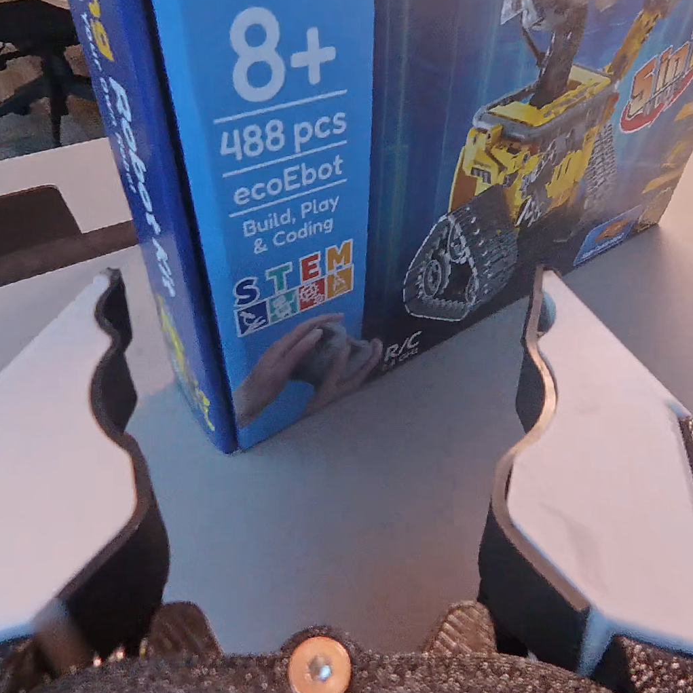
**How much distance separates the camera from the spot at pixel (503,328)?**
About 292 mm.

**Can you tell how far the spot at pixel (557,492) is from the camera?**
About 77 mm.

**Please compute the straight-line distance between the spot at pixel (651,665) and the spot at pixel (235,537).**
About 170 mm.

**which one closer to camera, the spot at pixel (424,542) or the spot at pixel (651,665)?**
The spot at pixel (651,665).

